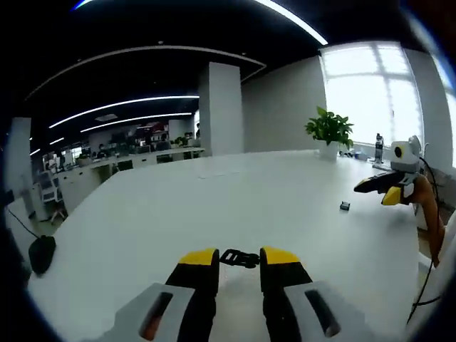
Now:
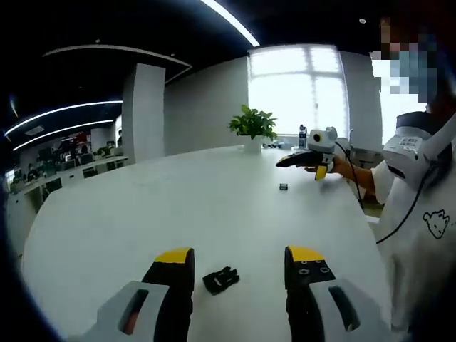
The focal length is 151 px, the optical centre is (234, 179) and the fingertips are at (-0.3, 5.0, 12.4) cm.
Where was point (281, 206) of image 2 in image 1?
[337, 228]
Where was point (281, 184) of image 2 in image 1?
[343, 202]
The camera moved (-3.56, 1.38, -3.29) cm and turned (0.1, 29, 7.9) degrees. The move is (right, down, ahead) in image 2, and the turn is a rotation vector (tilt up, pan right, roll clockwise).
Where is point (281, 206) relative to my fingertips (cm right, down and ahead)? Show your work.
Same point in image 1: (337, 228)
Lens distortion: too large to triangulate
Depth ≈ 25.7 cm
Right of the camera ≈ 8.3 cm
Down from the camera ≈ 4.8 cm
Offset = (right, down, depth) - fingertips = (8.3, 4.8, 25.7) - (-0.3, 5.0, 12.4) = (8.6, -0.2, 13.3) cm
Between the fingers? no
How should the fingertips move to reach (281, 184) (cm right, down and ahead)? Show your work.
Same point in image 1: (343, 202)
Lens distortion: too large to triangulate
Depth ≈ 35.4 cm
Right of the camera ≈ 11.3 cm
Down from the camera ≈ 1.1 cm
Offset = (right, down, depth) - fingertips = (11.3, 1.1, 35.4) - (-0.3, 5.0, 12.4) = (11.6, -3.9, 23.0) cm
Between the fingers? no
